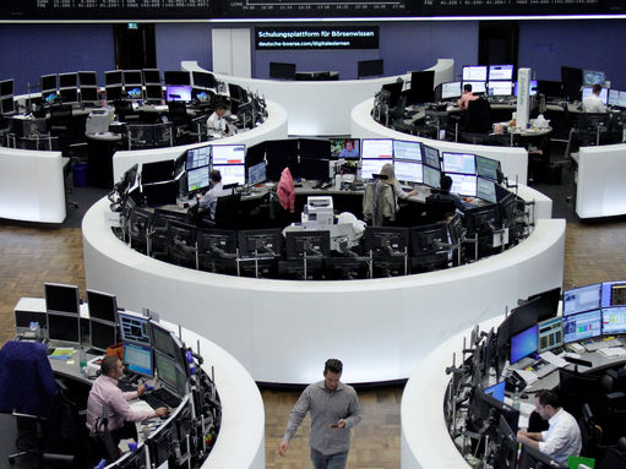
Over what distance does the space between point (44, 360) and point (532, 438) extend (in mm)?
3648

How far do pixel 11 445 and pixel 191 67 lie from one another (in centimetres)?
1142

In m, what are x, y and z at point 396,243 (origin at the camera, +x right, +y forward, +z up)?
(0.76, 10.06, -0.08)

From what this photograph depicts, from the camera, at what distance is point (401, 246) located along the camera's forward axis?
1006 centimetres

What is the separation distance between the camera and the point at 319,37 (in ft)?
62.9

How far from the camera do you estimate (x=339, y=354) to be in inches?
381

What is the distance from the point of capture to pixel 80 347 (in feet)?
30.1

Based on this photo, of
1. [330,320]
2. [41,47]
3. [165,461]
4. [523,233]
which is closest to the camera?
[165,461]

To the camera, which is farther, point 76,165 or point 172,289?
point 76,165

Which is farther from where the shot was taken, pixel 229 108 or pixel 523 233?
pixel 229 108

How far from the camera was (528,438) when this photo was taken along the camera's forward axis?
7.44 metres

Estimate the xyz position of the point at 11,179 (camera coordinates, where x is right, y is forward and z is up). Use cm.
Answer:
(-394, 1449, 72)

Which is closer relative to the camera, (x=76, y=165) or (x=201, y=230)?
(x=201, y=230)

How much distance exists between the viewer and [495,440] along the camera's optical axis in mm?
6959

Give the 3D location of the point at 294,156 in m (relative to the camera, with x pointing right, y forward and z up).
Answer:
(-0.22, 13.48, 0.96)

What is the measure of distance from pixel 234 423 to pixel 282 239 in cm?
315

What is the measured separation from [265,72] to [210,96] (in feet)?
9.32

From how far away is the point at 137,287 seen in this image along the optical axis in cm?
1019

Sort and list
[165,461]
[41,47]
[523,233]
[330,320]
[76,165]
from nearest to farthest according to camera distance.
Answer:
[165,461] → [330,320] → [523,233] → [76,165] → [41,47]

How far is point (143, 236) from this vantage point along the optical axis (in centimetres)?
1076

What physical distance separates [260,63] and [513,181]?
7.41 meters

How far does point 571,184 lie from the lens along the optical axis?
1591 cm

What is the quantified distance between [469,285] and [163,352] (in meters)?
3.04
